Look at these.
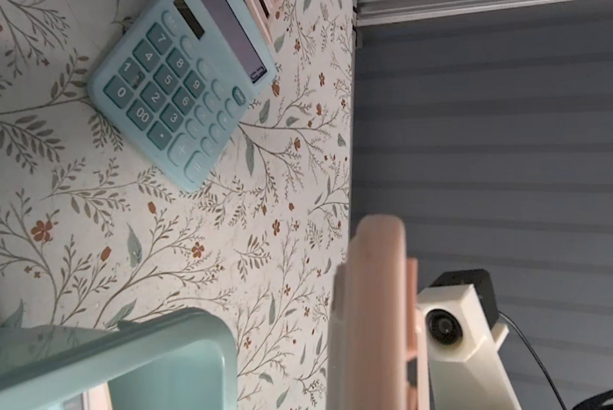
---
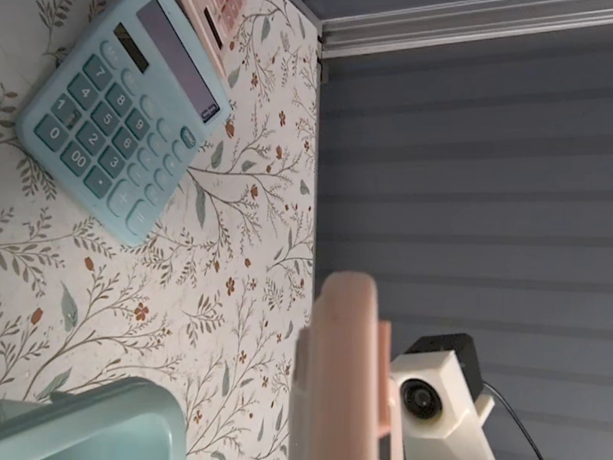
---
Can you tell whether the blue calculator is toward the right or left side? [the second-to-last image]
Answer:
left
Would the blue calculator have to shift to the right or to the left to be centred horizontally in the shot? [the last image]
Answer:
right
